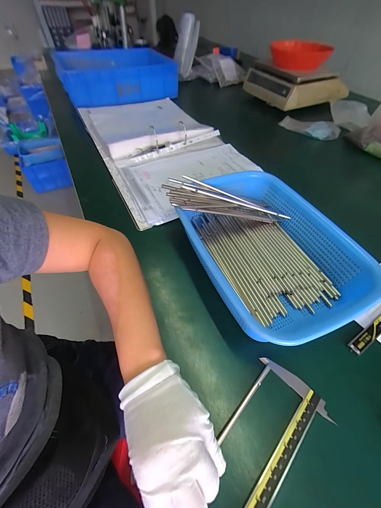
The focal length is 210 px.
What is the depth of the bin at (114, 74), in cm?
75.9
